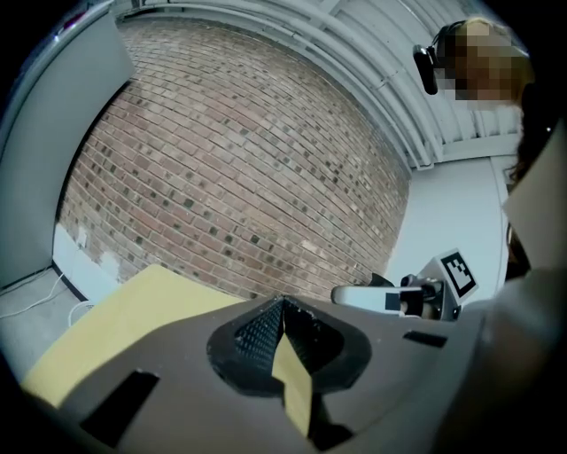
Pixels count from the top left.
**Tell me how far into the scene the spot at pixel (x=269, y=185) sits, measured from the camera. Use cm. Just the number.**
71.1

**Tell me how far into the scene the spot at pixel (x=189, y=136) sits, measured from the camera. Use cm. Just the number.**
53.9

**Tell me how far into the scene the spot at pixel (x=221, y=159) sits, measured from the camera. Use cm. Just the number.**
61.3

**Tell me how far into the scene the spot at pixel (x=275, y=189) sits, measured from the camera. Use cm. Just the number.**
72.3

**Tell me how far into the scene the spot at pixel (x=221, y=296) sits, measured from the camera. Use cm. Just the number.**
47.2

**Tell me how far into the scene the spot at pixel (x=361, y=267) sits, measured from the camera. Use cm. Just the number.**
103.6

